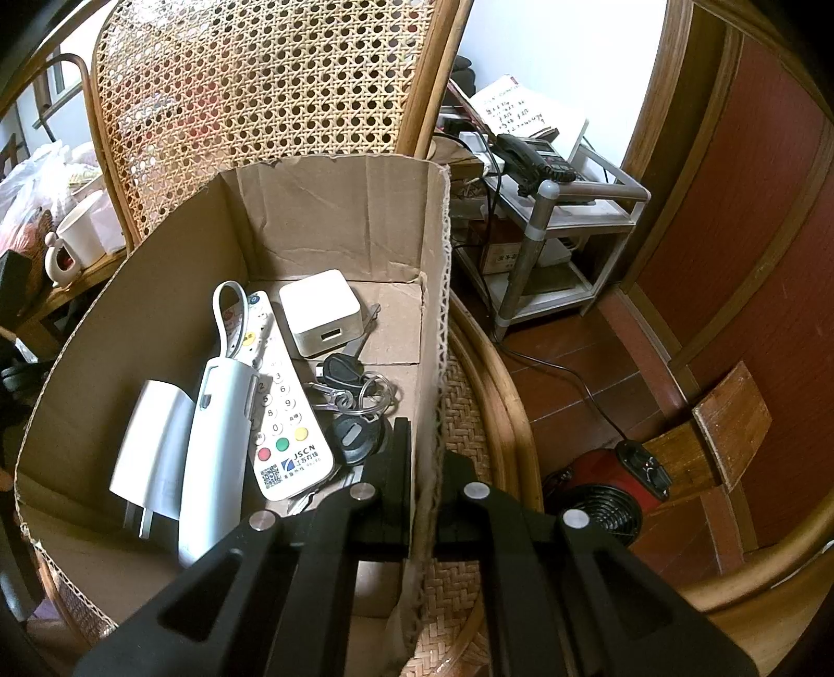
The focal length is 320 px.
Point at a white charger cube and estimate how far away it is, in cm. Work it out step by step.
Pixel: (321, 313)
Edge pixels: (288, 324), (358, 300)
Size in the image = √((358 − 288)² + (324 − 300)²) = 74 px
Physical size ≈ 4.6 cm
Depth = focal length × physical size ÷ size in the image = 320 × 4.6 ÷ 74 = 19.9 cm
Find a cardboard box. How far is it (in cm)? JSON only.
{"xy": [334, 209], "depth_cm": 19.9}
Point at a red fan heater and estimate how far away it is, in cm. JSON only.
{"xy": [610, 485], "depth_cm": 41.1}
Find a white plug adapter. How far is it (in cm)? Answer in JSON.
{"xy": [151, 448], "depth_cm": 10.4}
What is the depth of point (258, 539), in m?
0.058
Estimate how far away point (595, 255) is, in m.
0.755
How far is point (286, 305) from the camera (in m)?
0.196
